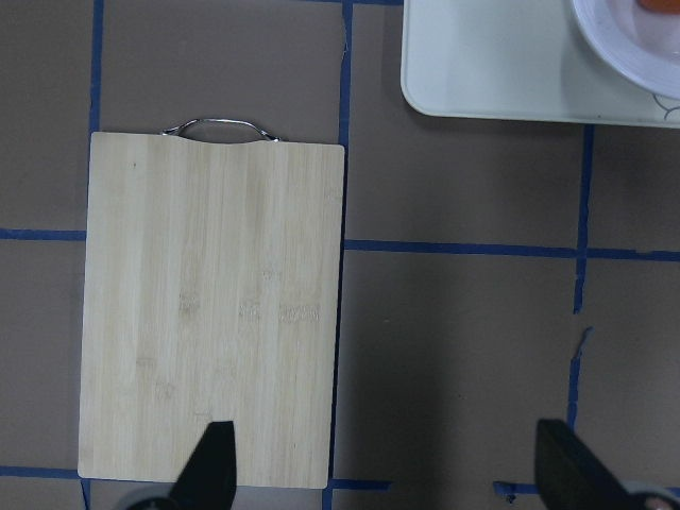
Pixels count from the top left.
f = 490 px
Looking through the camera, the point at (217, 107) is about 47 centimeters away.
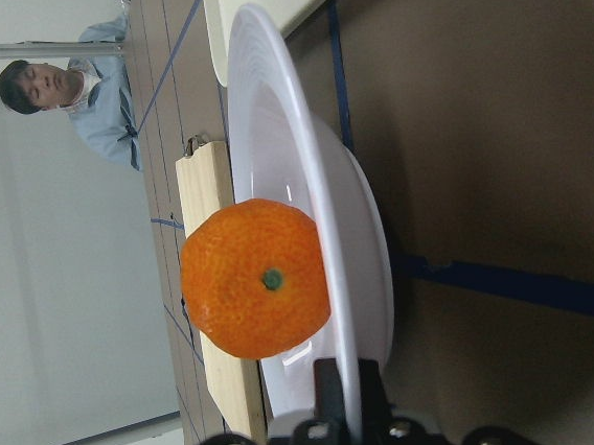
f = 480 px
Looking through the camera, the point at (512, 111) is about 14 centimeters away.
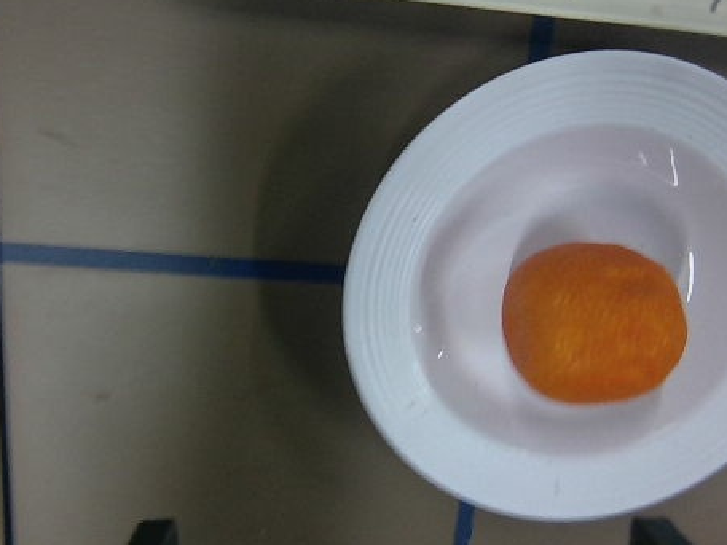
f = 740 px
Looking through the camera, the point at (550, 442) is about 36 centimeters away.
